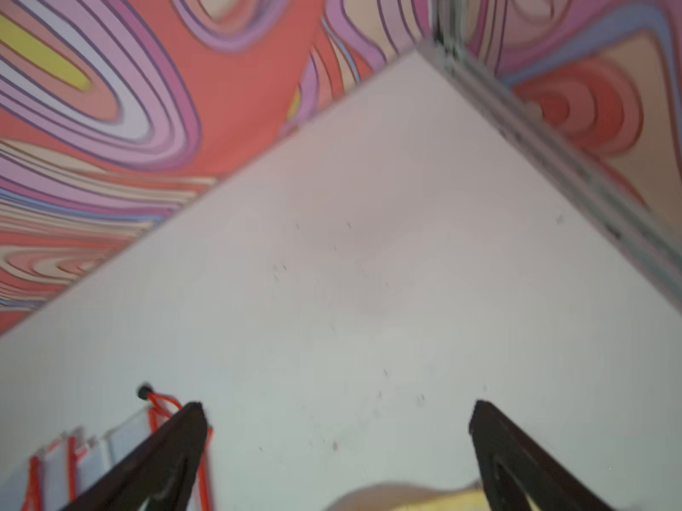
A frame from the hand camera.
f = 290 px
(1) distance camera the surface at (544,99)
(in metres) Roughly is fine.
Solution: approx. 0.35 metres
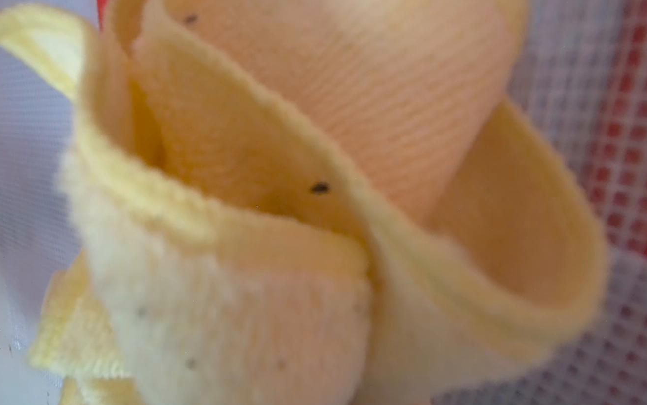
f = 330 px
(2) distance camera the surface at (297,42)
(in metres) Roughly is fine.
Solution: approx. 0.06 metres
